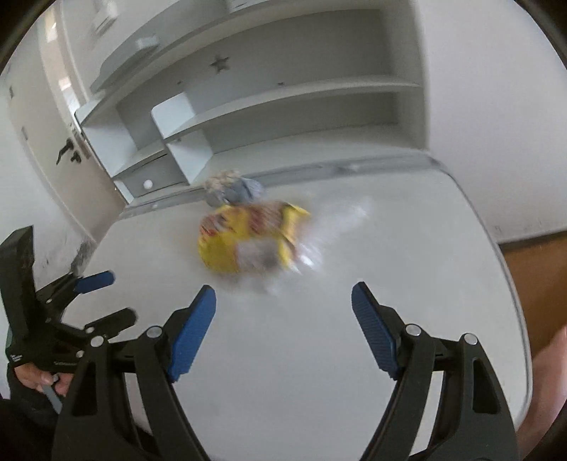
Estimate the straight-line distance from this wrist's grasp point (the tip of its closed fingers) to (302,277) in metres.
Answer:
0.091

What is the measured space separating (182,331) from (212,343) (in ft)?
0.465

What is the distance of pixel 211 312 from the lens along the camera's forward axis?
0.335 ft

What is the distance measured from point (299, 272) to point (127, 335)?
25.1 cm

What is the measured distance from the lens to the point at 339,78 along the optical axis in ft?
1.167

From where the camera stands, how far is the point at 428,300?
160mm

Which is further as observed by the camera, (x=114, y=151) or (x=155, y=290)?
(x=114, y=151)

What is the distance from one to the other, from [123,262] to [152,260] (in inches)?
3.84

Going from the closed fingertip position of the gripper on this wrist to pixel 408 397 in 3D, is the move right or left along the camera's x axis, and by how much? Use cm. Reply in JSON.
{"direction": "right", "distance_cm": 3.3}

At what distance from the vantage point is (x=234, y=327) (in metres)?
0.198

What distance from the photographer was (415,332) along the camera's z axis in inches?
2.65

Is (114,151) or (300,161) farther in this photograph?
(114,151)

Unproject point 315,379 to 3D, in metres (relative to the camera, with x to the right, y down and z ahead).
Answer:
(0.024, 0.120, 0.146)

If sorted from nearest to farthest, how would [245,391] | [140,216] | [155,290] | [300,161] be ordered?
[245,391]
[155,290]
[300,161]
[140,216]

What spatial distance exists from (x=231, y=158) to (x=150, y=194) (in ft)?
0.803

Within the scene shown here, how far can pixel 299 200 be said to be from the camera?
0.305m

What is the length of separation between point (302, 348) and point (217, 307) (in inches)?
4.06

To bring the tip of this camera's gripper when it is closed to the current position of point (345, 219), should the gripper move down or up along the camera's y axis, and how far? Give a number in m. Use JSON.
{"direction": "up", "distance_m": 0.051}

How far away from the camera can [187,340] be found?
73 millimetres

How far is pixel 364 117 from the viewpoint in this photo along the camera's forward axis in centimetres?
42.6

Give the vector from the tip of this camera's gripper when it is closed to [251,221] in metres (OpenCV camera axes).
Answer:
(-0.032, -0.046, 0.067)

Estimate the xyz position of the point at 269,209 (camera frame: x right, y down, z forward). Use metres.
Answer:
(-0.014, -0.020, 0.192)

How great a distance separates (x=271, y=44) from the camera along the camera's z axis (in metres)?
0.327

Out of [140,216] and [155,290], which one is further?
[140,216]

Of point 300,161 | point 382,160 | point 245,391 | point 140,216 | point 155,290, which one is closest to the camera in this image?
point 245,391

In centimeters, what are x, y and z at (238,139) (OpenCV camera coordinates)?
(-11.8, -23.3, 50.9)

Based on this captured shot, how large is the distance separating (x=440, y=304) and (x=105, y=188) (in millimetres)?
967
